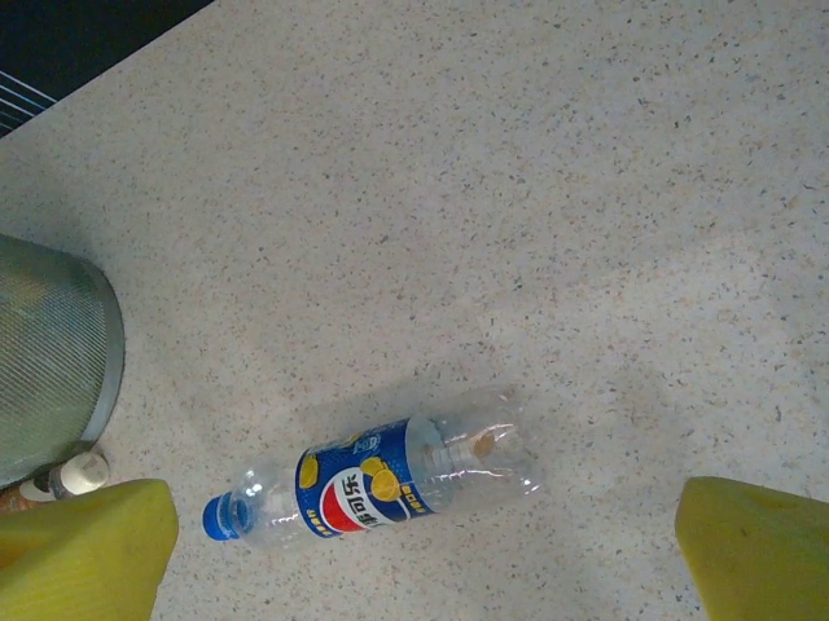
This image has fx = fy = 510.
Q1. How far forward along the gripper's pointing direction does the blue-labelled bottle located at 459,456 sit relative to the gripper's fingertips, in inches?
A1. 7.0 inches more.

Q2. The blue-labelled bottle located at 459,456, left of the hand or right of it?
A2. Going by the photo, right.

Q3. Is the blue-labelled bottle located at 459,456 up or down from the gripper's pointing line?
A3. It's down.

